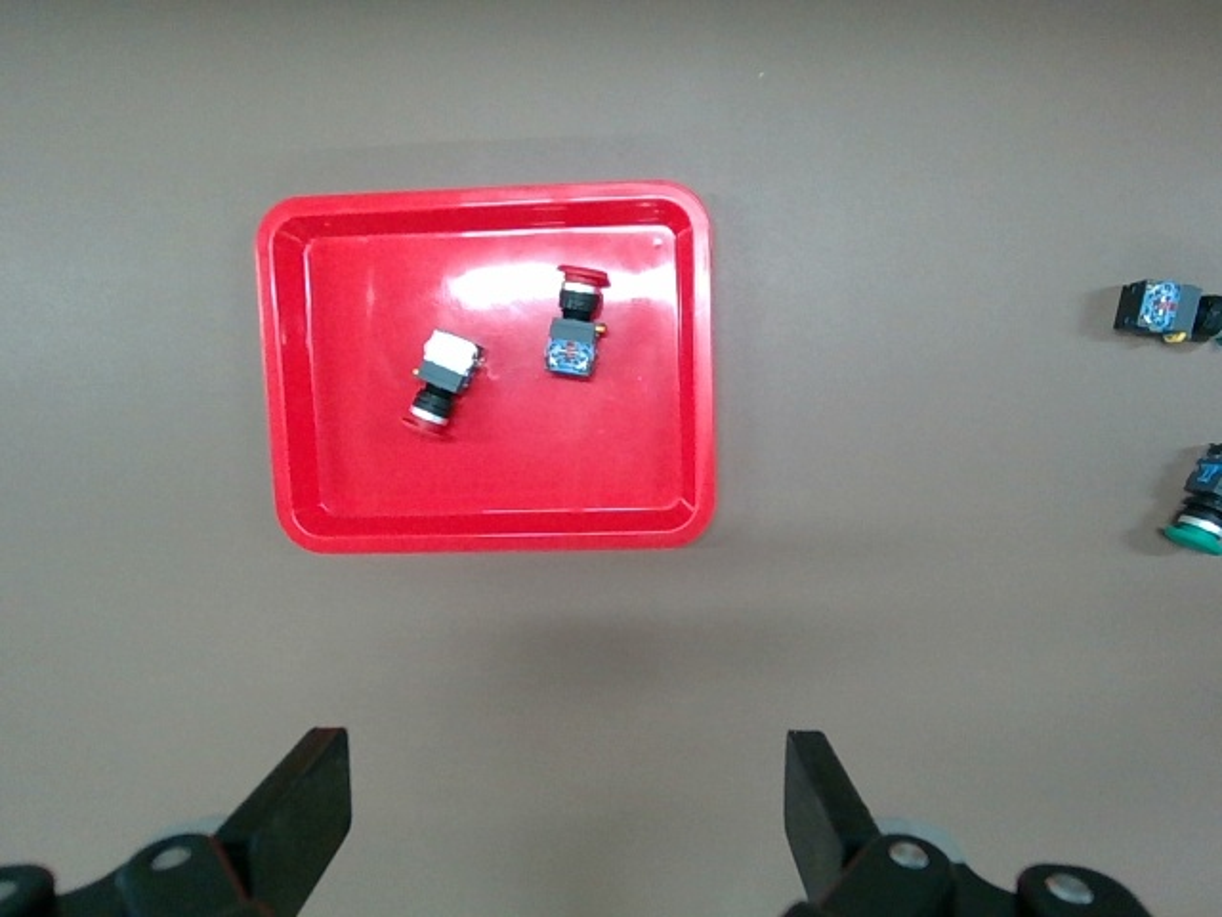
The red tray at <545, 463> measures 13 in across.
